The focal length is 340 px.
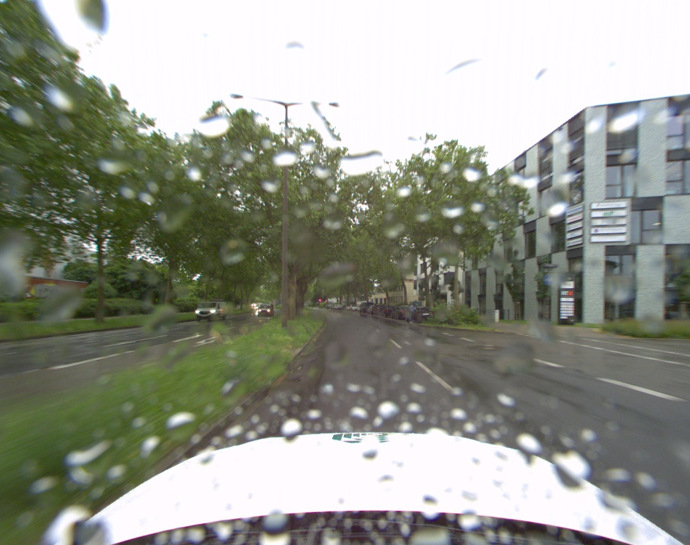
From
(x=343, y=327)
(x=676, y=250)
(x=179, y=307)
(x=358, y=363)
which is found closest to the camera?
(x=358, y=363)

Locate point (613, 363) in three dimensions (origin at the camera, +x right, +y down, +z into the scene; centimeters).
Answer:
(701, 235, 849)

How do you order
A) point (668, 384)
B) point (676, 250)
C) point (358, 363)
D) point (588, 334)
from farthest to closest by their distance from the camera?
1. point (676, 250)
2. point (588, 334)
3. point (358, 363)
4. point (668, 384)

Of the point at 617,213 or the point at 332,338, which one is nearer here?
the point at 332,338

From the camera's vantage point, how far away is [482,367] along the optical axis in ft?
25.9

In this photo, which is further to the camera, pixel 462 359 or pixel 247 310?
pixel 247 310

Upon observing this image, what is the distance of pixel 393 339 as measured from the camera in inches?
571

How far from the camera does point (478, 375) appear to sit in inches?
278

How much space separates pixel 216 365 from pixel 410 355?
18.5ft

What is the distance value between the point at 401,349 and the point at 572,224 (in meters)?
26.2

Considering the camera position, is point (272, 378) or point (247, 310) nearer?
point (272, 378)

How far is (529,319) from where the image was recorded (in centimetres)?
2939

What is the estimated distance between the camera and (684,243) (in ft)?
84.7

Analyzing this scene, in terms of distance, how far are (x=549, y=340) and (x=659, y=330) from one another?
289 inches

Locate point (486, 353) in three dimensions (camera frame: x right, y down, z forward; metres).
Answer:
(4.50, 2.55, 10.48)

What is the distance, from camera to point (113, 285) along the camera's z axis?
148ft

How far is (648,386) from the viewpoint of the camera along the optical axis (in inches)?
235

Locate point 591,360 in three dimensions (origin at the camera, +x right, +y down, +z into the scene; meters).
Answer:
(6.77, 2.40, 8.96)

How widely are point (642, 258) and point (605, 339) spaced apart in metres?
17.4

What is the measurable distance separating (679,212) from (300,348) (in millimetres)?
32023

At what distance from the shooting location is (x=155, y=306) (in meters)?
46.0

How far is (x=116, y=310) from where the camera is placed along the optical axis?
37.0 metres

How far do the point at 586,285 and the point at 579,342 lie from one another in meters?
17.5
